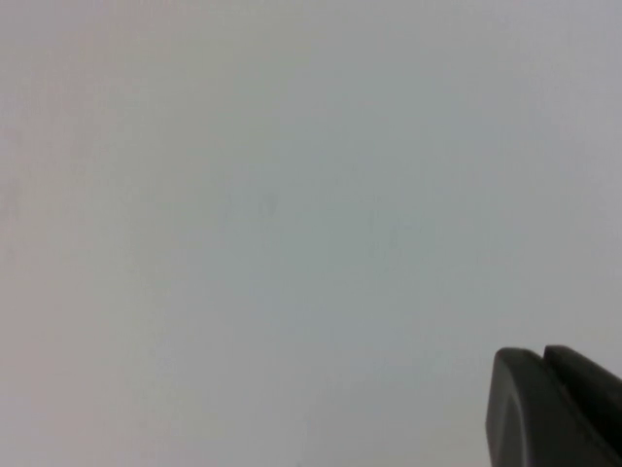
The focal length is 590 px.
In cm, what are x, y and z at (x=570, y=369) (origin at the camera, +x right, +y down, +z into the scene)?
(4.4, 2.2, 10.0)

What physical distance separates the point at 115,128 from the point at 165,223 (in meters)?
0.08

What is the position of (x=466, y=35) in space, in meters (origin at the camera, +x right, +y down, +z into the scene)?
(0.112, -0.145, 0.418)

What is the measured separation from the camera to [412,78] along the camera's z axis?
42.1 centimetres

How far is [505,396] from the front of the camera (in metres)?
0.10

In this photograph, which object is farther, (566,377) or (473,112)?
(473,112)

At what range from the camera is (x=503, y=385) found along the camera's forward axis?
10.5 centimetres

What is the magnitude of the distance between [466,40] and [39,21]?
1.026 ft

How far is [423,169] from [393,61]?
80mm

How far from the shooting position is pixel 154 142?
437 millimetres

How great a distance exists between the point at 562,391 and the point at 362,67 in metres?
0.36

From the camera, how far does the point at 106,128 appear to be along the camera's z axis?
440 mm

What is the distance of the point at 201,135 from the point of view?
0.43 m

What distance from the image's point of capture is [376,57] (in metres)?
0.42

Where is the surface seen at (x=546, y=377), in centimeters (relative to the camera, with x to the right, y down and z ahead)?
(3.9, 2.2, 9.7)

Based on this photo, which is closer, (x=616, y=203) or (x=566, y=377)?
(x=566, y=377)

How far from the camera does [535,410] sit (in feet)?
0.29

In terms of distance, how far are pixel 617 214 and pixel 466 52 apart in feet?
0.51

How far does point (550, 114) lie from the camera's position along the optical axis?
1.362 ft

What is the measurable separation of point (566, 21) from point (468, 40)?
0.07 meters

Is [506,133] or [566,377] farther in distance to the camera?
[506,133]
